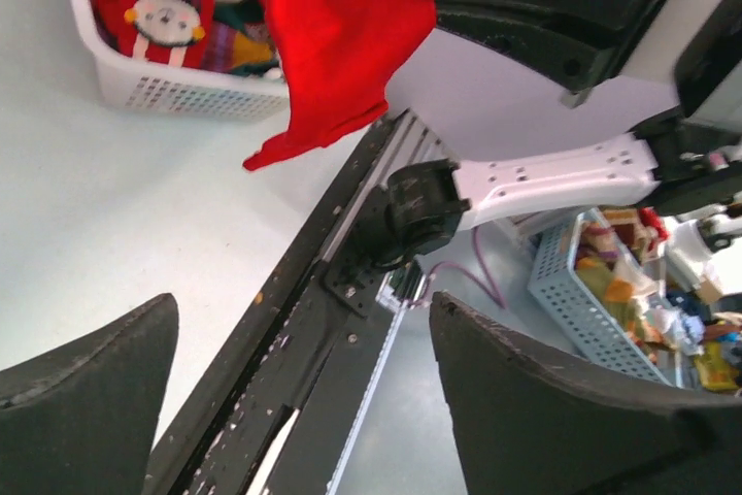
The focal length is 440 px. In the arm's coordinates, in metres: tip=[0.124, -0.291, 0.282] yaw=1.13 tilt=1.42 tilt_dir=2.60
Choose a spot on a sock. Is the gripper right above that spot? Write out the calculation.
Sock: at (346, 41)
Going straight down, the gripper lands at: (126, 413)
Error right in the image ≈ 0.008 m
Error up in the image ≈ 0.116 m
Image right, in the arm's axes = (cos(yaw), sin(yaw)) = (cos(1.13), sin(1.13)) = (0.427, 0.904)
Image up, in the arm's axes = (-sin(yaw), cos(yaw)) = (-0.904, 0.427)
Move = error right · image right + error up · image up = 0.008 · (0.427, 0.904) + 0.116 · (-0.904, 0.427) = (-0.101, 0.057) m
New position = tip + move = (0.124, -0.291) + (-0.101, 0.057) = (0.023, -0.234) m
Length of the move = √((-0.101)² + 0.057²) = 0.116 m
Lined up (within 0.02 m)? 0.116 ≥ 0.02, so no
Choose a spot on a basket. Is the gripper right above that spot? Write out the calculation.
Basket: at (225, 90)
Going straight down, the gripper lands at: (126, 413)
Error right in the image ≈ 0.022 m
Error up in the image ≈ 0.299 m
Image right, in the arm's axes = (cos(yaw), sin(yaw)) = (cos(1.13), sin(1.13)) = (0.427, 0.904)
Image up, in the arm's axes = (-sin(yaw), cos(yaw)) = (-0.904, 0.427)
Move = error right · image right + error up · image up = 0.022 · (0.427, 0.904) + 0.299 · (-0.904, 0.427) = (-0.261, 0.148) m
New position = tip + move = (0.124, -0.291) + (-0.261, 0.148) = (-0.137, -0.143) m
Length of the move = √((-0.261)² + 0.148²) = 0.300 m
Lined up (within 0.02 m)? 0.300 ≥ 0.02, so no
